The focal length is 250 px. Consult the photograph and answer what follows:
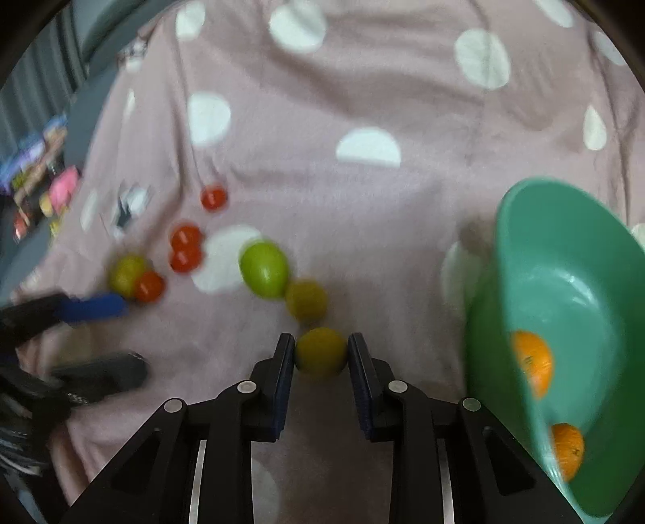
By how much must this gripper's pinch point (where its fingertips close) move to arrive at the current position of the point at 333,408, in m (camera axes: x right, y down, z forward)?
(0.005, 0.032, -0.013)

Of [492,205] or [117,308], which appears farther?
[492,205]

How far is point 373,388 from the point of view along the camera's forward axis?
0.254 ft

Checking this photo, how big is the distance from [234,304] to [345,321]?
0.081 metres

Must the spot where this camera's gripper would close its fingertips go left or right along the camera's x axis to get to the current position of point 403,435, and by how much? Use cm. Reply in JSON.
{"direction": "right", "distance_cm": 2.2}

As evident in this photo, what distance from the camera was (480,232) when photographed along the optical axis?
0.529 feet

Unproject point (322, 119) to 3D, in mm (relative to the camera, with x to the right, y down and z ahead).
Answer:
(1, -177, 239)

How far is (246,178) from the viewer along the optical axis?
237mm

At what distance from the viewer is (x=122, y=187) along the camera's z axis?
22.6 cm

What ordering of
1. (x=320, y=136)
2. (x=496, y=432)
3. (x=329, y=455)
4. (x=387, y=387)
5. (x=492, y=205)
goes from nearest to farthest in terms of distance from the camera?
(x=496, y=432), (x=387, y=387), (x=329, y=455), (x=492, y=205), (x=320, y=136)

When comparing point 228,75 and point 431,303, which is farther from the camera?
point 228,75

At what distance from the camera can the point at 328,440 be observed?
104 mm

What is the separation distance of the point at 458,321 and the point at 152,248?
269 millimetres

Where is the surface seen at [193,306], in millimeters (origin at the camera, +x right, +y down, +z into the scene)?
(-99, 23, 173)

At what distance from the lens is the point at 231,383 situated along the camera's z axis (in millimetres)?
133

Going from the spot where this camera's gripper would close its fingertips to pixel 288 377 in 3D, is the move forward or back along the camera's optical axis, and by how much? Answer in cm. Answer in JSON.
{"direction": "back", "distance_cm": 3.8}

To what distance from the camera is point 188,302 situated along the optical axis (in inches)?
6.89

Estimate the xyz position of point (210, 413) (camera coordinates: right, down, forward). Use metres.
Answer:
(-0.035, 0.043, 0.064)

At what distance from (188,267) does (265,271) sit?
85 mm

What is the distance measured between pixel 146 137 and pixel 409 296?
0.352 metres

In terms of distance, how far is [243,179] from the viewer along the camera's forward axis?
0.238 metres

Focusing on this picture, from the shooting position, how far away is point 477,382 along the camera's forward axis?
0.267 ft

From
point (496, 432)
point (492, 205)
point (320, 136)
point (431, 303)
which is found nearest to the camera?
point (496, 432)

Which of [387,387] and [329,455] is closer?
[387,387]

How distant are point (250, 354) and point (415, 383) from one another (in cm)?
9.8

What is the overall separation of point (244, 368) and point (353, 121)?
0.263 meters

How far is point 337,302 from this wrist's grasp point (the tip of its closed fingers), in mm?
34
